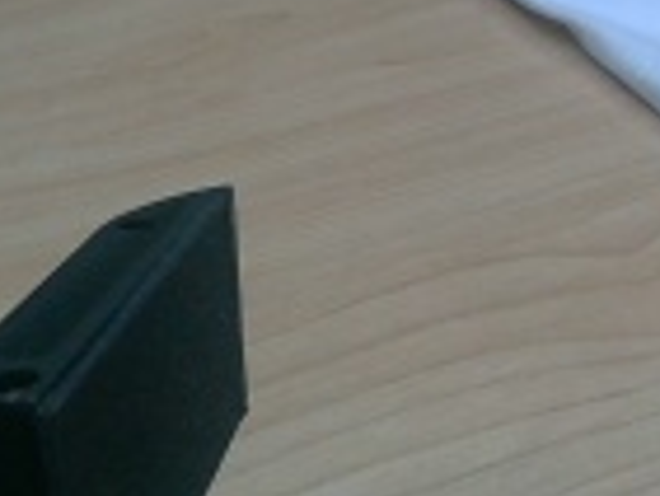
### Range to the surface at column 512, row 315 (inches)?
7.7 in

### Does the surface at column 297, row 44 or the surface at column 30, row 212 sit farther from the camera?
the surface at column 297, row 44

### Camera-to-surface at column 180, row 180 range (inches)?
10.2 in

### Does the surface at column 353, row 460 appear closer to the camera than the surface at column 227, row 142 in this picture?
yes

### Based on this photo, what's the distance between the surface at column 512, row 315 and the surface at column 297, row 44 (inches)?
5.7 in

